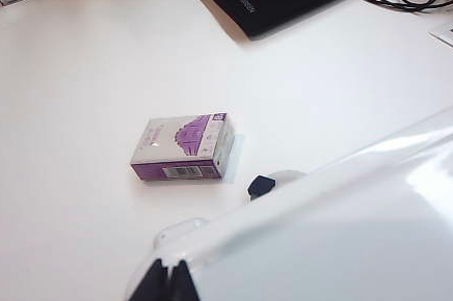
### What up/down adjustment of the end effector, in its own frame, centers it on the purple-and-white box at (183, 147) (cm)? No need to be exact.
15 down

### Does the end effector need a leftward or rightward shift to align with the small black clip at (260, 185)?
right

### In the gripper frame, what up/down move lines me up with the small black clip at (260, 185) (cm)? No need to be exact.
15 down

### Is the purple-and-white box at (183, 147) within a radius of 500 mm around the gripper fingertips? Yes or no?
yes

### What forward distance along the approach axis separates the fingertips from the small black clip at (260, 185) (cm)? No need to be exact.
20

